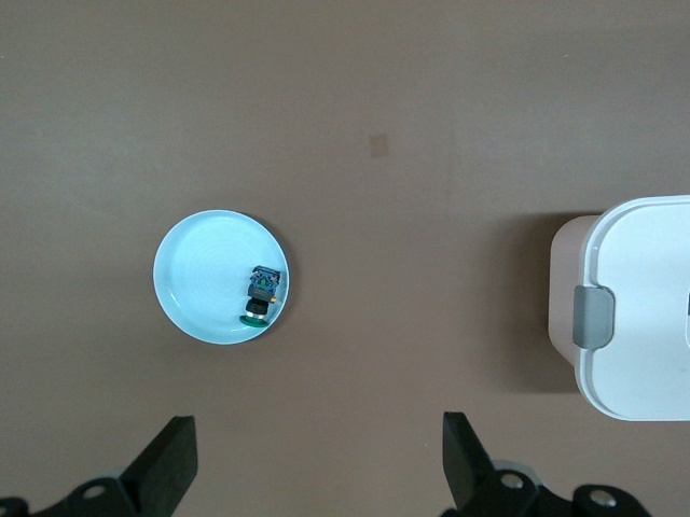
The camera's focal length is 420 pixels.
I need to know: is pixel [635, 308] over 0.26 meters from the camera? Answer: yes
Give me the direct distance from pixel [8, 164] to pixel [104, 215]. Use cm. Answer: roughly 14.4 centimeters
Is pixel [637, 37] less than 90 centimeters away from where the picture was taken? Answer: yes
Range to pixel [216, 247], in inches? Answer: roughly 22.4 inches
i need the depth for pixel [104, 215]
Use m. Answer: roughly 0.569 meters
